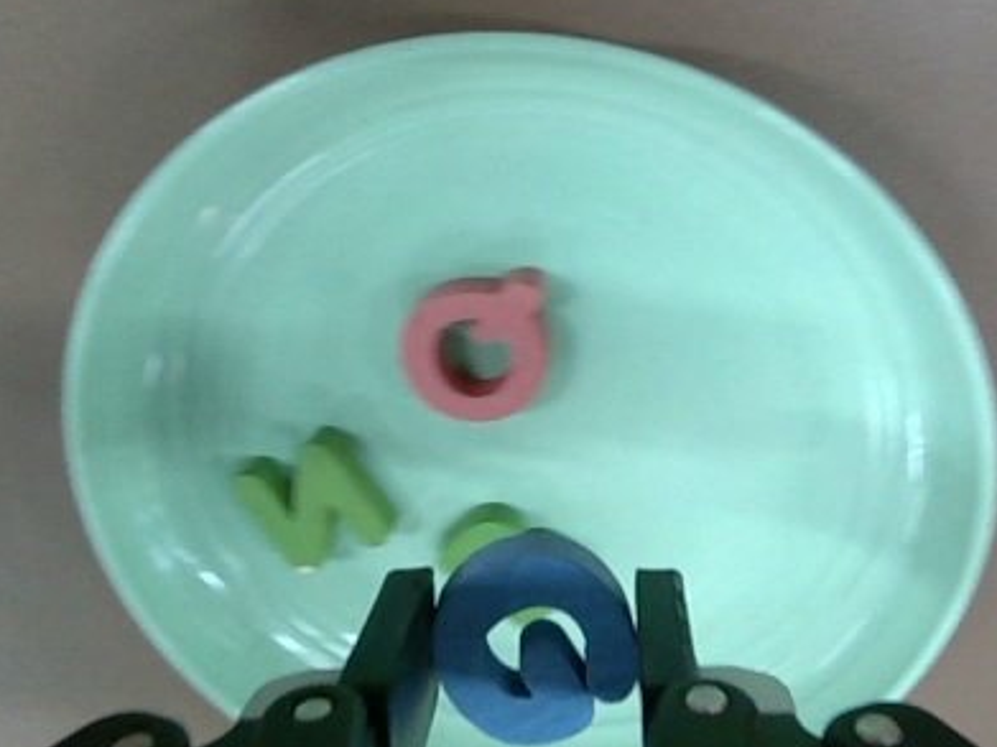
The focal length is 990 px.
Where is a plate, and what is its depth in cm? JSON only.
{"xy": [763, 421], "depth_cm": 22.3}
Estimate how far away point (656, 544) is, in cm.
23.8
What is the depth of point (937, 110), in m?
0.198
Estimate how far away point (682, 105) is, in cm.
18.7
